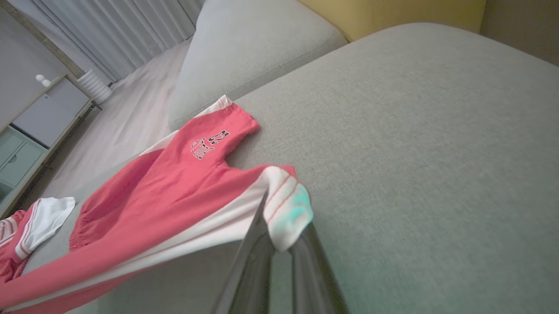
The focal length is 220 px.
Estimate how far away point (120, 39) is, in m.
3.03
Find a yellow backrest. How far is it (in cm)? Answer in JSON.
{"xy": [360, 16], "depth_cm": 48.9}
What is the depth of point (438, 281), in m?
0.15
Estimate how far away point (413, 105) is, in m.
0.24
